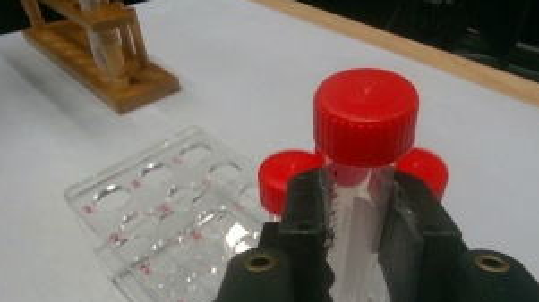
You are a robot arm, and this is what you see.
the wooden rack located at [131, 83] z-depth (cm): 38
